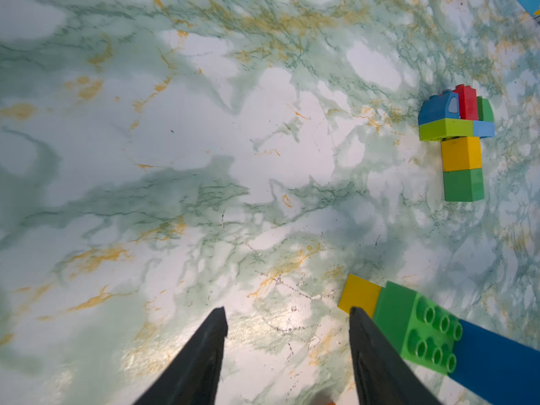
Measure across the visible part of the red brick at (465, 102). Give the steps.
Actual span ≈ 4.1 cm
Edge pixels: (464, 85), (467, 119)
Span in pixels = √((467 - 464)² + (119 - 85)²) = 34 px
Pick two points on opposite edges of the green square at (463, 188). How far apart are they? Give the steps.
Actual span ≈ 3.8 cm
Edge pixels: (462, 170), (464, 201)
Span in pixels = √((464 - 462)² + (201 - 170)²) = 31 px
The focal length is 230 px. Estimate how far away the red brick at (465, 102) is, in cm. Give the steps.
Depth = focal length · actual span / span in pixels = 230 · 4.1 / 34 = 27.7 cm
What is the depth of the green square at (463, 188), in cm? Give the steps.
Depth = focal length · actual span / span in pixels = 230 · 3.8 / 31 = 28.2 cm
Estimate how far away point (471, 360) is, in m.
0.131
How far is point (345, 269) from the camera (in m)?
0.224
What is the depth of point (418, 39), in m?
0.293
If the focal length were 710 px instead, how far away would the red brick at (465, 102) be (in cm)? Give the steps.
Depth = focal length · actual span / span in pixels = 710 · 4.1 / 34 = 85.6 cm
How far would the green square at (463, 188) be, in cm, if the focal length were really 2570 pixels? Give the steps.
Depth = focal length · actual span / span in pixels = 2570 · 3.8 / 31 = 315.0 cm
